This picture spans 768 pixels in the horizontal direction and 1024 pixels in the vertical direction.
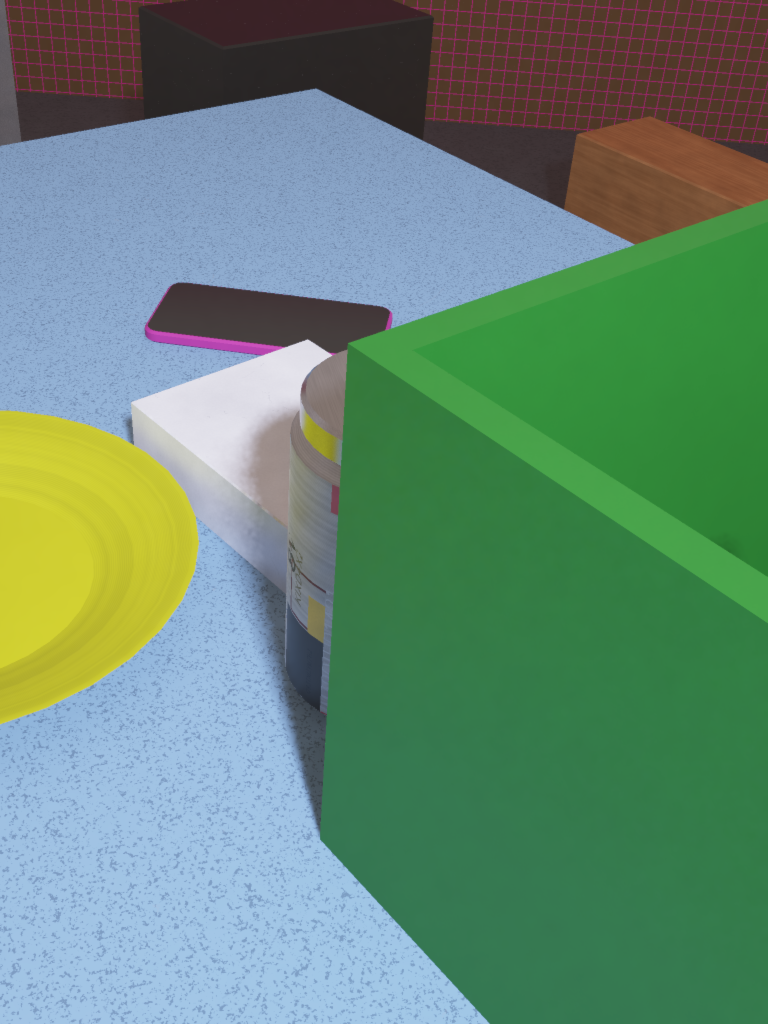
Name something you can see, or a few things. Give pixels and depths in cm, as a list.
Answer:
- phone [259,320]: 77.5 cm

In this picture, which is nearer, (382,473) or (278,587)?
(382,473)

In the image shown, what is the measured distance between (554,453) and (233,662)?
0.280m

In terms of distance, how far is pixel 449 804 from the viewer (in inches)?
14.68

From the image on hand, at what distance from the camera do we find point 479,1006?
0.405 metres

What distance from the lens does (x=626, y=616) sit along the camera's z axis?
0.278 meters

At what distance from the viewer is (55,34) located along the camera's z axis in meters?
3.610

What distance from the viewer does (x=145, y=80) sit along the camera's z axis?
223.6 cm

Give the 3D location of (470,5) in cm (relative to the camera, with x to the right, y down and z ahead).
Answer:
(26.1, -152.8, 354.9)

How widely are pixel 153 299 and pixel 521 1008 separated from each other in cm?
56.0

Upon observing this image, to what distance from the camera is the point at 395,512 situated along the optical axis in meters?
0.338

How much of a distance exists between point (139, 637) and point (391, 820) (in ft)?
0.520

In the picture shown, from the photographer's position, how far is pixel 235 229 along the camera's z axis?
905 mm

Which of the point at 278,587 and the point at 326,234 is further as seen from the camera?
the point at 326,234

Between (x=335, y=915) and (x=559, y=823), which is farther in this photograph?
(x=335, y=915)

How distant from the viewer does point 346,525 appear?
36.2cm

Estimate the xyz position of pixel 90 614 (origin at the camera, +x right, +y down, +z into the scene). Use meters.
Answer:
(-0.135, 0.047, 0.543)

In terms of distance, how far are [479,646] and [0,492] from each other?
36.7cm
